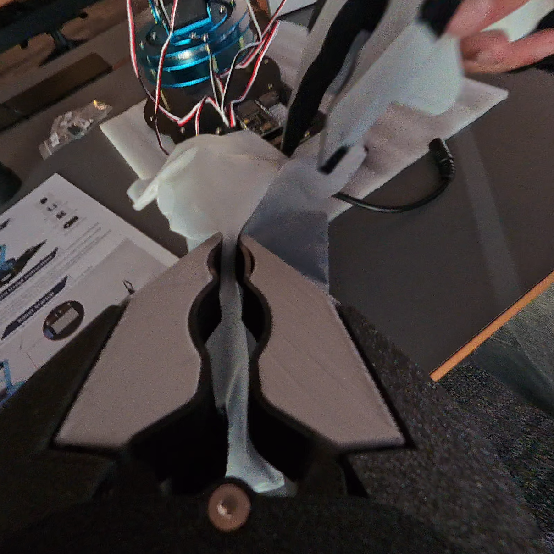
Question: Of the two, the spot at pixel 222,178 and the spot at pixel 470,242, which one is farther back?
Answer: spot at pixel 470,242

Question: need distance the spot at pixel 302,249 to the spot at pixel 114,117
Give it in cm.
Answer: 37.8

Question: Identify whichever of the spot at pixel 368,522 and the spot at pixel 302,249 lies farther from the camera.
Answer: spot at pixel 302,249

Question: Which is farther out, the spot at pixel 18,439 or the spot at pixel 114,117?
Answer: spot at pixel 114,117

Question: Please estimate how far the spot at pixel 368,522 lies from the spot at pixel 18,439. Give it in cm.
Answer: 5.8

